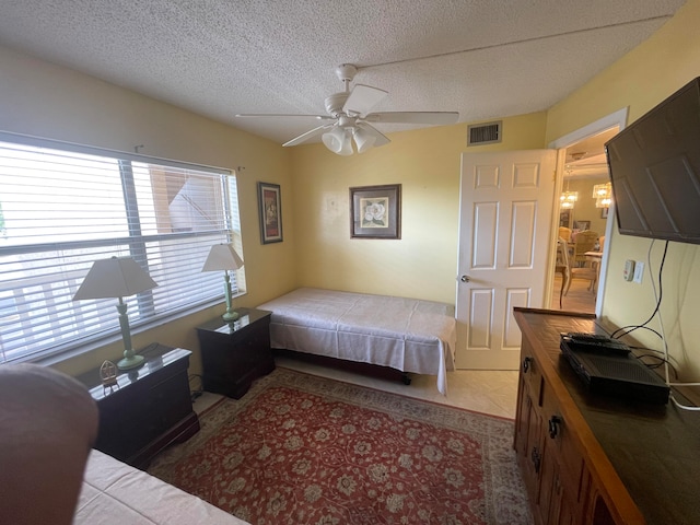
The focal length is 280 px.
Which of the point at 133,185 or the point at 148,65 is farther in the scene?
the point at 133,185

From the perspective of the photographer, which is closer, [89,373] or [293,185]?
[89,373]

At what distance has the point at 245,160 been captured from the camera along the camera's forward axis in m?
2.87

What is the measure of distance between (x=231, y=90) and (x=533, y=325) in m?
2.41

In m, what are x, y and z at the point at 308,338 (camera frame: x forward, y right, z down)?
(2.68, -0.39, 0.72)

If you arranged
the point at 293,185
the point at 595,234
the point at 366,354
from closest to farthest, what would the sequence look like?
the point at 366,354
the point at 293,185
the point at 595,234

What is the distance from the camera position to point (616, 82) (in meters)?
1.66

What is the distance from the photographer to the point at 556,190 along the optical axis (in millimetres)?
2377

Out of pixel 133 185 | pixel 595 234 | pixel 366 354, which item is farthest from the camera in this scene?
pixel 595 234

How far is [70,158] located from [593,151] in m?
5.24

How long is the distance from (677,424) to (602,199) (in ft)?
21.1

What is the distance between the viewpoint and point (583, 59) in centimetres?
166

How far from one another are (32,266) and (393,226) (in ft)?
9.19

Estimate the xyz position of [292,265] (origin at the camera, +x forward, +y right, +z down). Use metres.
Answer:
(3.71, -0.75, 0.04)

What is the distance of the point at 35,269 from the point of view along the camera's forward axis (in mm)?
1546

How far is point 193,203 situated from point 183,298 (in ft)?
2.66

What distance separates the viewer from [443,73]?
5.89 feet

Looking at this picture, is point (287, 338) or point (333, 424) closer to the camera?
point (333, 424)

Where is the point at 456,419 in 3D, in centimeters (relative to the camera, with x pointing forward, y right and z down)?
(205, 77, 114)

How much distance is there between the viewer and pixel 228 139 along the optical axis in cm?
266

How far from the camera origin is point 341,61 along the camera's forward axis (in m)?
1.64

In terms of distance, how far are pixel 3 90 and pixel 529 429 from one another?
312cm

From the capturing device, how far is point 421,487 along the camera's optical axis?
1.56m
